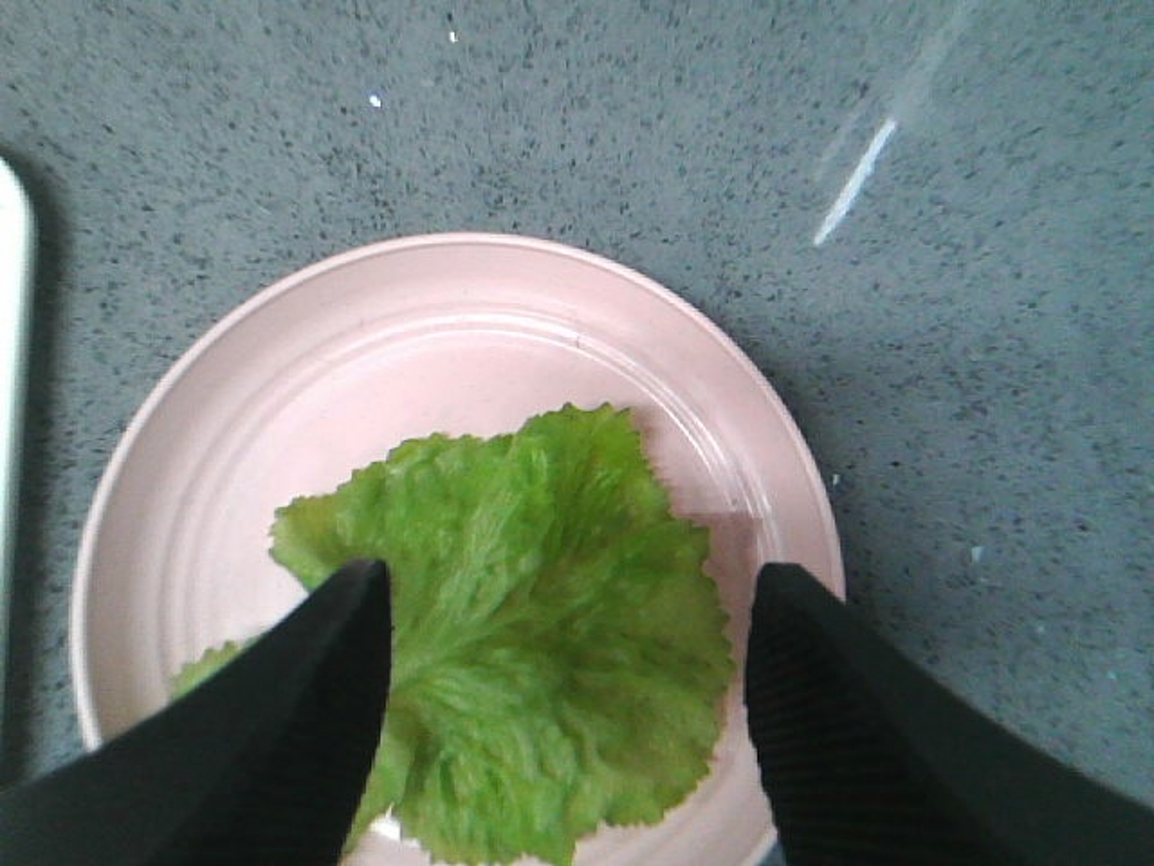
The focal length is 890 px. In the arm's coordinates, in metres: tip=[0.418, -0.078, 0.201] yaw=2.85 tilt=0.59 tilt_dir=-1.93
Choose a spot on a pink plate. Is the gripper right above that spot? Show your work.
Pink plate: pixel (393, 341)
Spot straight below the gripper: (547, 616)
Gap right in the image ~ -0.048 m
Gap up in the image ~ 0.080 m
Image right, in the arm's axes = (cos(yaw), sin(yaw)) = (cos(2.85), sin(2.85)) = (-0.958, 0.287)
Image up, in the arm's axes = (-sin(yaw), cos(yaw)) = (-0.287, -0.958)
Move = gap right * image right + gap up * image up = -0.048 * (-0.958, 0.287) + 0.080 * (-0.287, -0.958) = (0.023, -0.090) m
Target = tip + move = (0.418, -0.078) + (0.023, -0.090) = (0.441, -0.168) m
Distance to move = sqrt(0.023**2 + (-0.090)**2) = 0.093 m
Lined up (within 0.02 m)? 0.093 >= 0.02, so no
